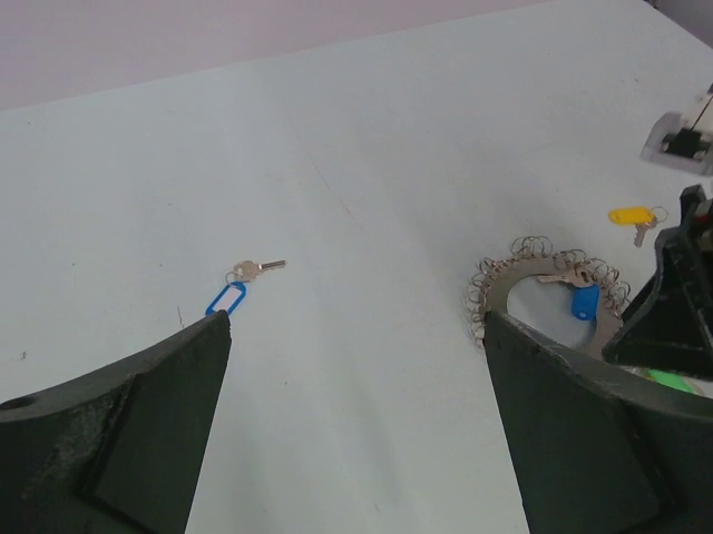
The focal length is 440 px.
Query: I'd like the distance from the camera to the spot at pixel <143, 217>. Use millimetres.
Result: 480
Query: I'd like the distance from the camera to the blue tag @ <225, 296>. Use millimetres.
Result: 427
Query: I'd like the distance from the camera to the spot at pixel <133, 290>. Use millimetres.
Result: 431
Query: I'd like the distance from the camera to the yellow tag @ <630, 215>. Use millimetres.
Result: 495
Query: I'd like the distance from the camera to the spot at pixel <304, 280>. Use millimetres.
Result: 440
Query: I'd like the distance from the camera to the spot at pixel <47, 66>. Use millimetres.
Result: 544
